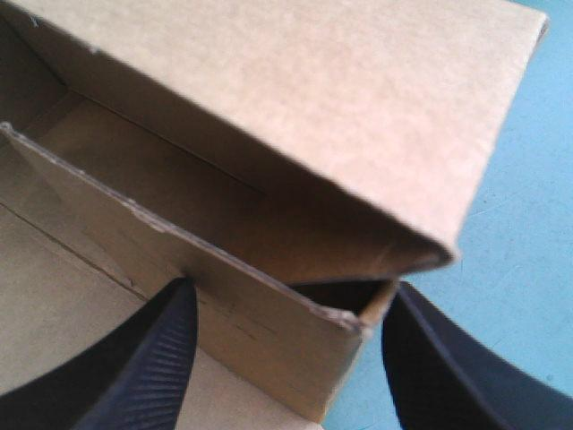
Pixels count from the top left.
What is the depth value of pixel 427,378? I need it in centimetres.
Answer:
9.0
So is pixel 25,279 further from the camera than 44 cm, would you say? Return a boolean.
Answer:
False
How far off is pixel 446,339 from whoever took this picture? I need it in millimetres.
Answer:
88
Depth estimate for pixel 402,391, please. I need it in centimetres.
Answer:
10.4
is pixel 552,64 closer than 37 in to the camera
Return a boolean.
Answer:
True
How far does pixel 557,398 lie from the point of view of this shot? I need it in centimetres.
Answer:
6.9
